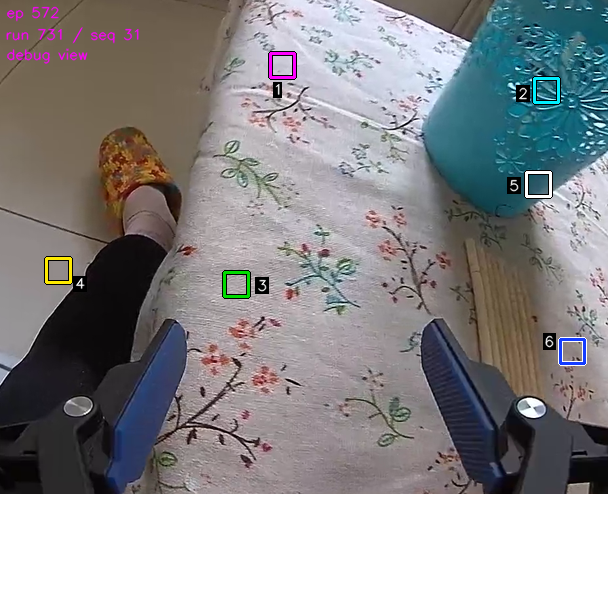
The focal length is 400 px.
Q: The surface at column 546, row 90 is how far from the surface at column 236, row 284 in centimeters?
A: 17.9
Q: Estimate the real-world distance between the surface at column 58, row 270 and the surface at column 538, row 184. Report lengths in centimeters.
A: 62.1
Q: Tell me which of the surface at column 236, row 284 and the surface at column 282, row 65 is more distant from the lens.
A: surface at column 282, row 65
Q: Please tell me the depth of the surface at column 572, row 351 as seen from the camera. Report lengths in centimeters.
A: 21.6
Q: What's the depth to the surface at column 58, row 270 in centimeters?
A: 54.1
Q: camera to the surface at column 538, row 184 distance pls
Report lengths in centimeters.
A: 21.8
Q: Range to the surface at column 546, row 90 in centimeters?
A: 16.8
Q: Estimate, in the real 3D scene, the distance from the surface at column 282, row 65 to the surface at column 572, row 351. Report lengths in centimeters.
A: 27.0
